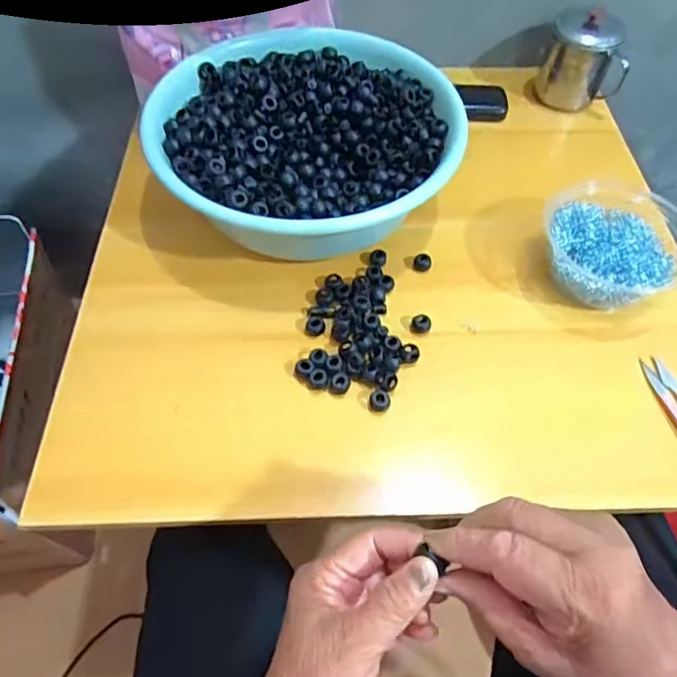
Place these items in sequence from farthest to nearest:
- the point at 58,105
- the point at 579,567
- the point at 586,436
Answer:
1. the point at 58,105
2. the point at 586,436
3. the point at 579,567

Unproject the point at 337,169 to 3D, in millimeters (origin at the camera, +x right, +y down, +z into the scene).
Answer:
(-1, -171, 523)

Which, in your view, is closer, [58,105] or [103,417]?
[103,417]

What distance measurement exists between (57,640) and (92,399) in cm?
59.9

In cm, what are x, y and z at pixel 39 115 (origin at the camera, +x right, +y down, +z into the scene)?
(-44.0, -32.9, 76.3)

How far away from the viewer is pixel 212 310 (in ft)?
1.560

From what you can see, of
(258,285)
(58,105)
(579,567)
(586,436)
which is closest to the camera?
(579,567)

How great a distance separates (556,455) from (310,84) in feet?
1.380

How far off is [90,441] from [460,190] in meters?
0.633

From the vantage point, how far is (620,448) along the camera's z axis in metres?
0.439

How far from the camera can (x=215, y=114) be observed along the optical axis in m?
0.491

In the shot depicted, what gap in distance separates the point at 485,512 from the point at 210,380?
0.264 metres

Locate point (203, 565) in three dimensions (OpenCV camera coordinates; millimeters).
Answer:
(-122, 205, 467)

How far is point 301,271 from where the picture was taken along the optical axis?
51.5cm

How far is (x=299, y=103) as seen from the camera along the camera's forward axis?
20.17 inches

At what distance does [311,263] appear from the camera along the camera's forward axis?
20.51 inches

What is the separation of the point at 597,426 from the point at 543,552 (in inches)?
9.78

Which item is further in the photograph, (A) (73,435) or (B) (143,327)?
(B) (143,327)

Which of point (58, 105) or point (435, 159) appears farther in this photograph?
point (58, 105)

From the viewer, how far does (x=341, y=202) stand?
19.13 inches

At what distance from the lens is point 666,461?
1.400 ft

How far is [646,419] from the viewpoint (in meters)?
0.439

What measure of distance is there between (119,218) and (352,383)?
1.033 ft
